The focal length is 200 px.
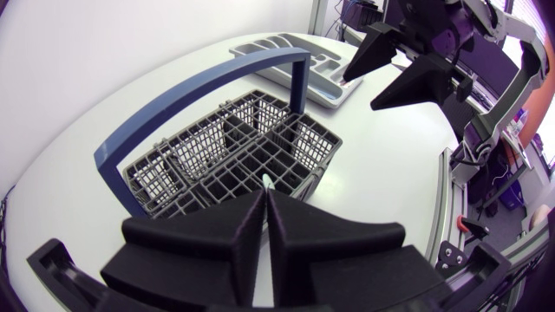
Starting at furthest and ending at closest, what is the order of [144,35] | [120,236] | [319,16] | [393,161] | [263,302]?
[319,16], [144,35], [393,161], [120,236], [263,302]

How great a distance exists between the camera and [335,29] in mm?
1268

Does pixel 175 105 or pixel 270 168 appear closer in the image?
pixel 175 105

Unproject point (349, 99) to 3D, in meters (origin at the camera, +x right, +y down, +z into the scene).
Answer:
(0.218, -0.115, 0.498)

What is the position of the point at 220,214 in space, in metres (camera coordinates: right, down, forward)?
(-0.016, 0.025, 0.062)

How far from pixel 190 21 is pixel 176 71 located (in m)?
0.221

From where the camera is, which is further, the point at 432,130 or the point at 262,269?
the point at 432,130

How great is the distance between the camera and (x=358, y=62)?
0.676ft

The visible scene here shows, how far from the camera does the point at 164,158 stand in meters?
0.191

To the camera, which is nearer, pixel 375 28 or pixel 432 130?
pixel 375 28

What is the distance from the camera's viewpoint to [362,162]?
35.5 centimetres

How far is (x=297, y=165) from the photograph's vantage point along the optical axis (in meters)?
0.198

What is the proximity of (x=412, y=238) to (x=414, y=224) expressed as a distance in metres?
0.029

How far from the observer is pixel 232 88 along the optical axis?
0.491 metres

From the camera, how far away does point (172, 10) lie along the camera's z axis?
0.498 m

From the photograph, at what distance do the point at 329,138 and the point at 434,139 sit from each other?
45.4 cm

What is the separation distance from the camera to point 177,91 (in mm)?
109

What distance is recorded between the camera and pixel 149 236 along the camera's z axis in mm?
37

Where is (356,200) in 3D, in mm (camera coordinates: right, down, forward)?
(149, 101, 300)

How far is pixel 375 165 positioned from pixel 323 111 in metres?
0.175

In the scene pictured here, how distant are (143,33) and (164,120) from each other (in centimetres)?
60.2

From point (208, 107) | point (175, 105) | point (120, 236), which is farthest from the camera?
point (208, 107)

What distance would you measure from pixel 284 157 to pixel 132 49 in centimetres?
60.9
